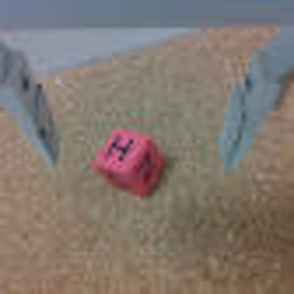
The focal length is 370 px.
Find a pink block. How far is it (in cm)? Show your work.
Position in the image: (127, 159)
Edges: (106, 147), (154, 176)
Span in pixels = √((154 - 106)² + (176 - 147)²) = 56 px
Physical span ≈ 4.2 cm
Distance from the camera = focal length × physical span / span in pixels = 370 × 4.2 / 56 = 27.8 cm
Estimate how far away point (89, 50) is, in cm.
42.1
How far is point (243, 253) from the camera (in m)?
0.23
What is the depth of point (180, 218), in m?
0.26
